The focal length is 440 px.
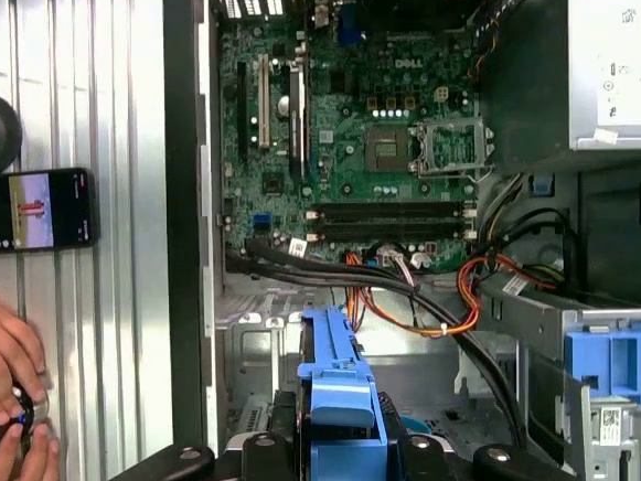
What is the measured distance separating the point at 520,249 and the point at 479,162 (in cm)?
10.3

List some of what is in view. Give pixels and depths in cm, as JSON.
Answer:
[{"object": "phone", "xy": [27, 210], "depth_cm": 42.2}]

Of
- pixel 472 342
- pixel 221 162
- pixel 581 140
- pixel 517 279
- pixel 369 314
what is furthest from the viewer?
pixel 369 314

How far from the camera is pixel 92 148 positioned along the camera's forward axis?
434 millimetres

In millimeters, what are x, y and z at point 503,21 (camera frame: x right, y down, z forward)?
(157, -188, 375)

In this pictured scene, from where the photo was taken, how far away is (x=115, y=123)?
1.425ft

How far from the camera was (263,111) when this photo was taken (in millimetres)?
408

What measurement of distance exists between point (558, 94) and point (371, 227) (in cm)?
19.0

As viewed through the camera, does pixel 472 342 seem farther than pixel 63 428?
No

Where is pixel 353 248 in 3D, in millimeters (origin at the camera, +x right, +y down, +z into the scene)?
(32, 8, 422)

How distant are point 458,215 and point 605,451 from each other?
0.712ft

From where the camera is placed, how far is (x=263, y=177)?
1.380 ft

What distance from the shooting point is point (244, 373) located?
0.442m

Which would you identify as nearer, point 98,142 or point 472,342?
point 472,342

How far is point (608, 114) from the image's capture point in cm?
28.5

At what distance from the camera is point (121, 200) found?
0.437 metres

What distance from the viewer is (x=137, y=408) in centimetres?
44.4

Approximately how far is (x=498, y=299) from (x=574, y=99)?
0.172m
